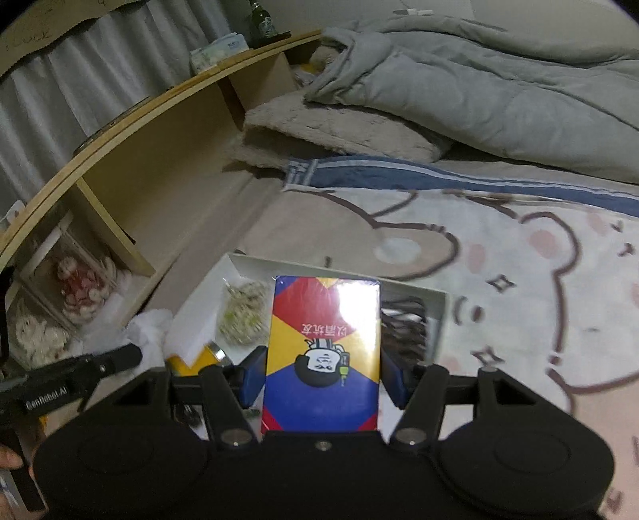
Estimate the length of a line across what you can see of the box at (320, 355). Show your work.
Real span ≈ 5.2 cm
Endpoints: (268, 353), (379, 358)
Span in the image = sqrt((379 - 268)^2 + (358 - 353)^2) = 111 px
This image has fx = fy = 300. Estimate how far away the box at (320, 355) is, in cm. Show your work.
Distance = focal length * real span / span in the image = 300 * 5.2 / 111 = 14.1 cm
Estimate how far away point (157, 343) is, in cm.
21.6
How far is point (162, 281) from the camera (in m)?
0.537
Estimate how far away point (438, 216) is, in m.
0.426
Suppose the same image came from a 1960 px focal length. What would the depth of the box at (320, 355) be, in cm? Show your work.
Distance = focal length * real span / span in the image = 1960 * 5.2 / 111 = 91.8 cm
